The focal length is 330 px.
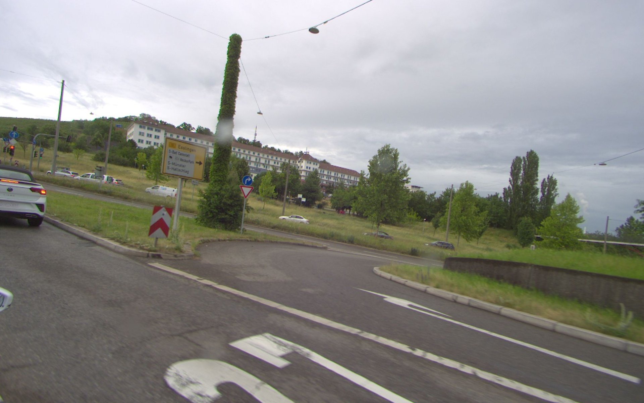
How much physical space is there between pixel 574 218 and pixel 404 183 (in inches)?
1647

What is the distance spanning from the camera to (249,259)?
1006cm

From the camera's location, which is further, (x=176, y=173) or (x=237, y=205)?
(x=237, y=205)

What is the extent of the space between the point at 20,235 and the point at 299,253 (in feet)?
34.3

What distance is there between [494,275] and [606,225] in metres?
65.2

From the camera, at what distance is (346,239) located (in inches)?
1303

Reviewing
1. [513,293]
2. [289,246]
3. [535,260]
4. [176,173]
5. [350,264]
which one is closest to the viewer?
[513,293]

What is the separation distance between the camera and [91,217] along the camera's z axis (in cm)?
1196

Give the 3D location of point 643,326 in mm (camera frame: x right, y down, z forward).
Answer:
(6191, 2169, 6410)

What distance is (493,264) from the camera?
10.1 meters

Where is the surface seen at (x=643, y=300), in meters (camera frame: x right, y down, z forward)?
(6.65, 1.79, 6.88)

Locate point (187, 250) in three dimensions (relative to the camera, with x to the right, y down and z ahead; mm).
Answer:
(-3608, 1015, 8779)

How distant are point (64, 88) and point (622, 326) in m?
55.0

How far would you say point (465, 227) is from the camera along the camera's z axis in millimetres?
56393

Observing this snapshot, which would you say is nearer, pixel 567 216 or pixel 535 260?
pixel 535 260

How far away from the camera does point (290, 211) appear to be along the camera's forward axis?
6753 centimetres

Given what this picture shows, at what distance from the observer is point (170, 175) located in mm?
13945

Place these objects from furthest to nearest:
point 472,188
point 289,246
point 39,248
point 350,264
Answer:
1. point 472,188
2. point 289,246
3. point 350,264
4. point 39,248

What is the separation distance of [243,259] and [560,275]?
27.8 feet

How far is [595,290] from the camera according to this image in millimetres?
7545

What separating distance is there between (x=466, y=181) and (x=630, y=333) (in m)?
57.7

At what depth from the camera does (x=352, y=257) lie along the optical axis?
2077cm

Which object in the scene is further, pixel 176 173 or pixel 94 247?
pixel 176 173
